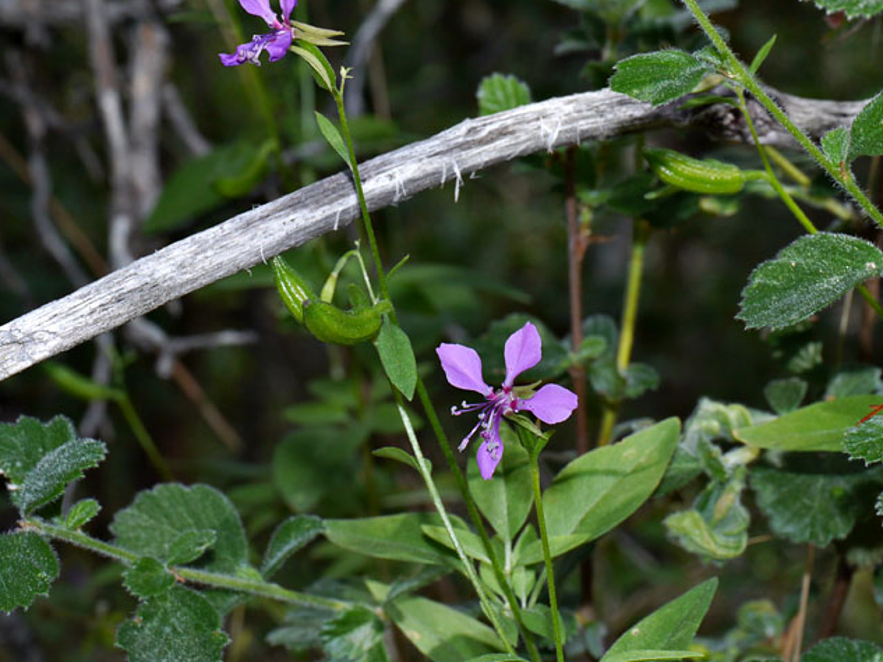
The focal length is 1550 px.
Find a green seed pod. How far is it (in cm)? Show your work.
Pixel: (695, 172)
Endpoints: (646, 160), (744, 184)
Size in pixels = √((744 − 646)² + (184 − 160)²) = 101 px
True size ≈ 1.4 cm
Distance from the camera = focal length × true size / size in pixels = 1550 × 1.4 / 101 = 21.5 cm
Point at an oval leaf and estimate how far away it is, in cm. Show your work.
Pixel: (808, 278)
Endpoints: (738, 311), (876, 247)
Size in pixels = √((876 − 738)² + (311 − 247)²) = 152 px
True size ≈ 2.0 cm
Distance from the camera = focal length × true size / size in pixels = 1550 × 2.0 / 152 = 20.4 cm
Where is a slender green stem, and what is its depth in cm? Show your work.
Pixel: (191, 573)
Endpoints: (21, 526), (375, 609)
Size in pixels = √((375 − 21)² + (609 − 526)²) = 364 px
True size ≈ 5.1 cm
Distance from the camera = focal length × true size / size in pixels = 1550 × 5.1 / 364 = 21.7 cm
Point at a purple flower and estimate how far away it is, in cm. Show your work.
Pixel: (505, 396)
Endpoints: (490, 477), (515, 331)
Size in pixels = √((515 − 490)² + (477 − 331)²) = 148 px
True size ≈ 1.9 cm
Distance from the camera = focal length × true size / size in pixels = 1550 × 1.9 / 148 = 19.9 cm
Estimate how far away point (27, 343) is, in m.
0.196
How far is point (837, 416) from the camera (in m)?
0.218
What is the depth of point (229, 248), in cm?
20.4
